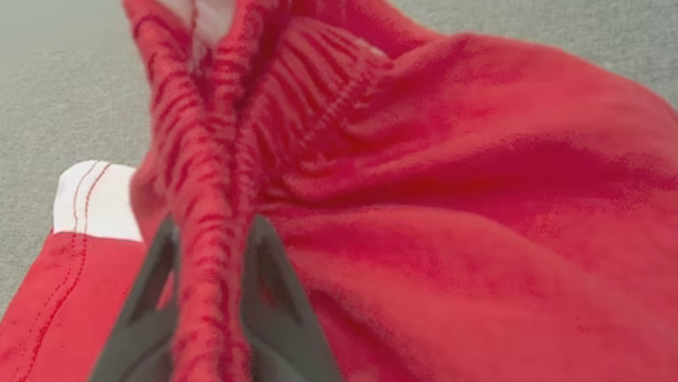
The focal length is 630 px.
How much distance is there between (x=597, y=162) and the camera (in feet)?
0.466

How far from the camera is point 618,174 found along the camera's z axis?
14.3cm

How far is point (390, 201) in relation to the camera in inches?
5.49

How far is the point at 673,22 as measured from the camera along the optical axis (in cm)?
22.2

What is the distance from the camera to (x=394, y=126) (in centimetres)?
13.9

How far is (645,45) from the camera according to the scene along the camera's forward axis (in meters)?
0.217

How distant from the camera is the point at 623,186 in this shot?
14.4 cm

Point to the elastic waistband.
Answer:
(206, 107)
